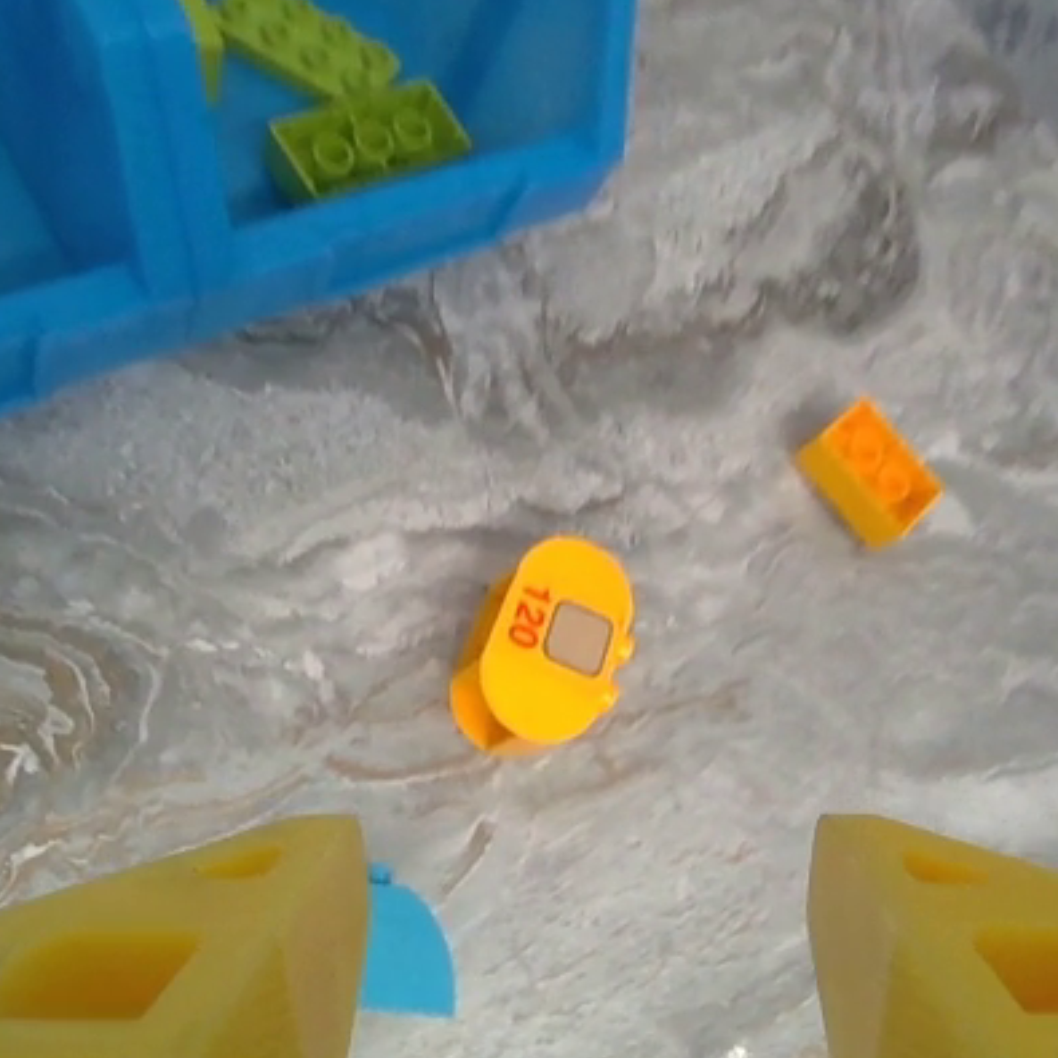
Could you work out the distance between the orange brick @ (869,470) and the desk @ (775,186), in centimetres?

14.5 centimetres

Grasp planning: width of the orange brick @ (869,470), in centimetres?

4.9 centimetres

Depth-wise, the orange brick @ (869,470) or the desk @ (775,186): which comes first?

the orange brick

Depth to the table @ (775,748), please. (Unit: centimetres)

35.6 centimetres

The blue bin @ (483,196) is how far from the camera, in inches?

12.9 inches

